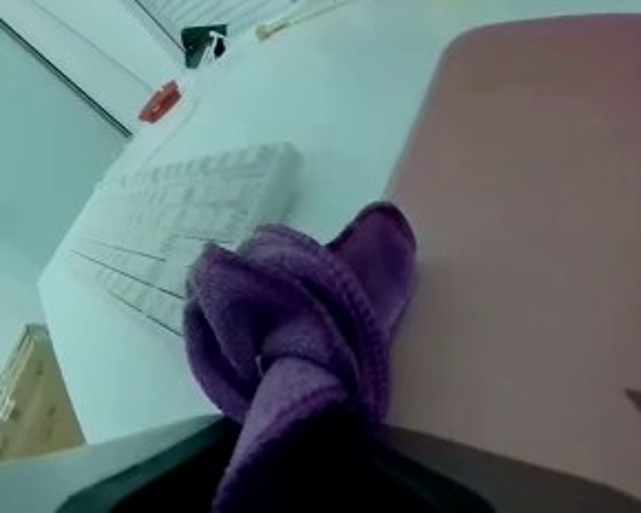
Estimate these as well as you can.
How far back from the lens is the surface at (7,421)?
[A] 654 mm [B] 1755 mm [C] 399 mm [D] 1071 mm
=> [D] 1071 mm
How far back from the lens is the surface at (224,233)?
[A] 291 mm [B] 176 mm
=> [B] 176 mm
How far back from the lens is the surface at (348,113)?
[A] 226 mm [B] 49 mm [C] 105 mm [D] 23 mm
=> [A] 226 mm
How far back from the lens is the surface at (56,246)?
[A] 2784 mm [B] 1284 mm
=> [B] 1284 mm
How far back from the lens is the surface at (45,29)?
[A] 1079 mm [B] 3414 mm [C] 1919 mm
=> [A] 1079 mm
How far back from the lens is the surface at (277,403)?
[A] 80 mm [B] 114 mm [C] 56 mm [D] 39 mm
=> [A] 80 mm
